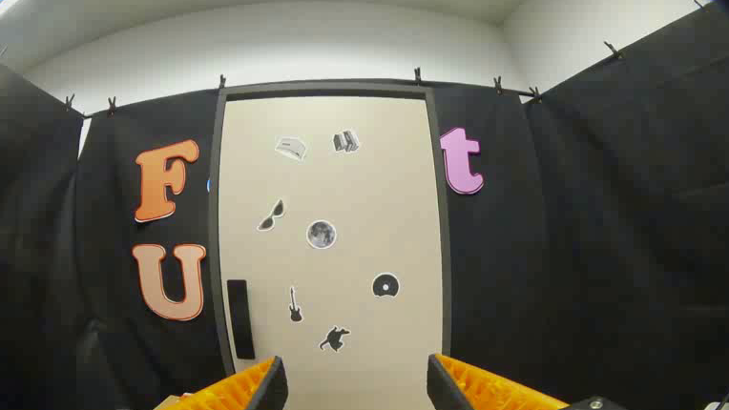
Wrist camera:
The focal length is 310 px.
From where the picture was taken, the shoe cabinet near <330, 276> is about 30.9 centimeters away.
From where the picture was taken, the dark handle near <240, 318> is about 28.3 centimeters away.
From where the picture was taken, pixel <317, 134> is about 33.4 centimeters away.
